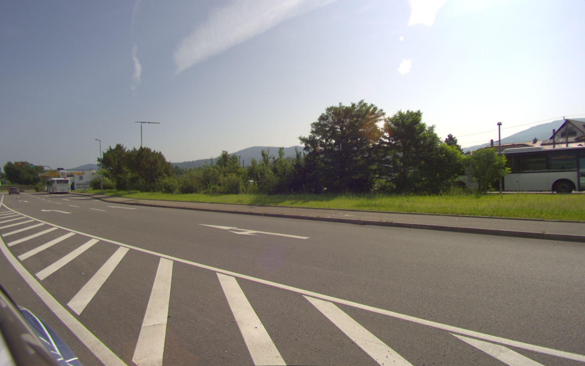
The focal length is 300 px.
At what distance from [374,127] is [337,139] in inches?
100

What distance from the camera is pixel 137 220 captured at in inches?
526

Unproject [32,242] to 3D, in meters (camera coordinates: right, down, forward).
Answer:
(-7.13, 1.65, 8.48)

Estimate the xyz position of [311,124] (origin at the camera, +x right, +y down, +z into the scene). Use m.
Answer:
(1.88, -4.39, 23.96)

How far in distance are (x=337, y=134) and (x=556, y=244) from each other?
55.8ft

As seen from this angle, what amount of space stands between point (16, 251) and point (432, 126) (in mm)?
22725

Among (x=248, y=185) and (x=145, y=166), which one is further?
(x=145, y=166)

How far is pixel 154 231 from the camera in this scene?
10169mm

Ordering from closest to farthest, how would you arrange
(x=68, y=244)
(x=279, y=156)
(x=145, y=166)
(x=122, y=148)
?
(x=68, y=244) < (x=279, y=156) < (x=145, y=166) < (x=122, y=148)

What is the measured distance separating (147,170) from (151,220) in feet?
84.2

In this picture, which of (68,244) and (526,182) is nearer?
(68,244)

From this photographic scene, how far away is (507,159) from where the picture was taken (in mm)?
18580

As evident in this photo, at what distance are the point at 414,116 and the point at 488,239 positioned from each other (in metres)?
14.1

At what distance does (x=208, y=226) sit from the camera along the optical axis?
11075 millimetres

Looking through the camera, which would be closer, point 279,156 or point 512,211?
point 512,211

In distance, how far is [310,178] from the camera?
24.6 m

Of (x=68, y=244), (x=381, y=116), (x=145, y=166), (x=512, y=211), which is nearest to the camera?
(x=68, y=244)

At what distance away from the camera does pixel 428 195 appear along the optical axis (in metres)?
20.0

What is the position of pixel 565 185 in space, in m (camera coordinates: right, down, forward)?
(17.61, 0.21, 19.31)

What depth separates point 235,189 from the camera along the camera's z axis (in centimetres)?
2726

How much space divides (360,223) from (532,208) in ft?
18.7

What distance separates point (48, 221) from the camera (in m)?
14.0

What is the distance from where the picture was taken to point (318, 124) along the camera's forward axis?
2309cm
